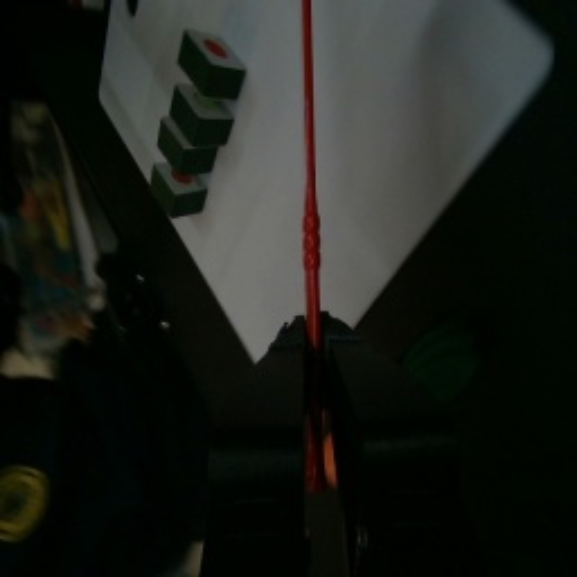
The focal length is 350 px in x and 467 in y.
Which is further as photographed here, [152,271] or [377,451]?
[152,271]

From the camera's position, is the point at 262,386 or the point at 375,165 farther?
the point at 375,165

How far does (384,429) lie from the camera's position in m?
0.073

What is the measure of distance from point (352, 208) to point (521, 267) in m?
0.103

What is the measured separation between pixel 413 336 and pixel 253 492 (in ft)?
0.631

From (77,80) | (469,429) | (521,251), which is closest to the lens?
(521,251)

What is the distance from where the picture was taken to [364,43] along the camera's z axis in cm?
20.0

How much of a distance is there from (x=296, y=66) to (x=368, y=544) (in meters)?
0.220

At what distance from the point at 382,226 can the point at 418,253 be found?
2.6 cm

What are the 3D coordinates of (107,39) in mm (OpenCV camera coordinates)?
(-192, -195, 363)

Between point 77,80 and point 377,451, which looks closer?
point 377,451

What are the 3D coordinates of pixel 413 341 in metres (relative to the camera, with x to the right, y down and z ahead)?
(0.083, 0.026, 0.238)

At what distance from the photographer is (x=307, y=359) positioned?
117mm

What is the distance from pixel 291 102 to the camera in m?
0.243

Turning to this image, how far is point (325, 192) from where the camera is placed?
0.250 m

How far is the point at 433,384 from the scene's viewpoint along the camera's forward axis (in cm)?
22.9

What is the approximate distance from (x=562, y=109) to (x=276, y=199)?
0.594 ft

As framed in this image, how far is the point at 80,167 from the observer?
483mm

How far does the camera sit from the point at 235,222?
12.51 inches

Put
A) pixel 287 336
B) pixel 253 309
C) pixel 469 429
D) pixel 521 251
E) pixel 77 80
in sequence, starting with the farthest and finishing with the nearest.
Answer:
pixel 77 80, pixel 253 309, pixel 469 429, pixel 521 251, pixel 287 336

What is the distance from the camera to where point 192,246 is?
37.7 cm

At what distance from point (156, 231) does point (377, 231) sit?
287mm

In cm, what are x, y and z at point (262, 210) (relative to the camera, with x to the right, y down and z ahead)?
(-2.3, -4.9, 29.2)
